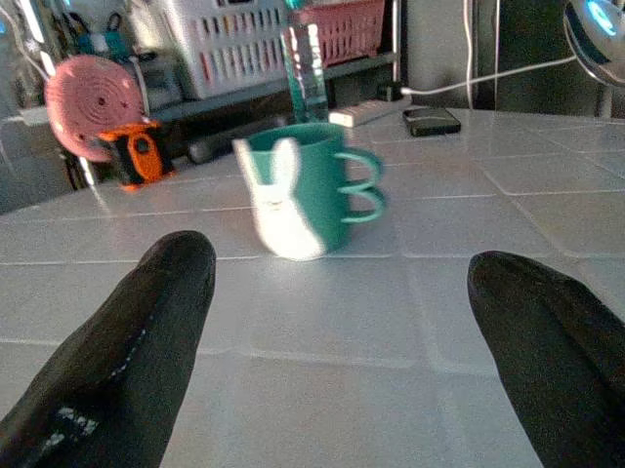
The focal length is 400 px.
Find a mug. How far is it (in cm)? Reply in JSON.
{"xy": [291, 165], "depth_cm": 25.2}
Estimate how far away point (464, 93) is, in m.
0.83
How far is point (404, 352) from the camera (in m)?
0.21
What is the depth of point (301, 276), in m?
0.28
